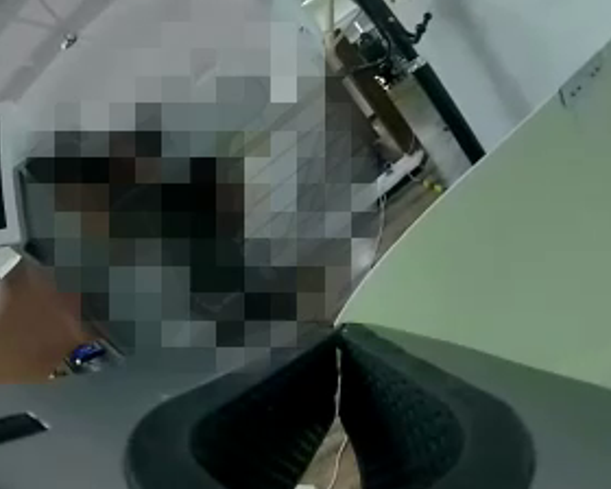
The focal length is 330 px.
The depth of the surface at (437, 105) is 71 centimeters.
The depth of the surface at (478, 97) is 91 centimeters.
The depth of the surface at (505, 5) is 52 centimeters.
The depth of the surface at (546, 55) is 53 centimeters.
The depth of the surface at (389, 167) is 250 centimeters.
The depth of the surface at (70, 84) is 248 centimeters.
